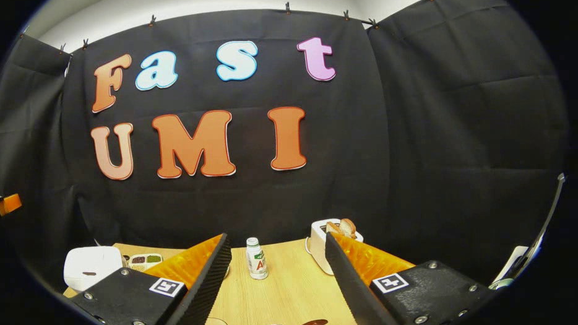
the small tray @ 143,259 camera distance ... 57.5 centimeters.
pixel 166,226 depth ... 77.5 centimeters.
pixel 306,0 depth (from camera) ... 92.6 centimeters.
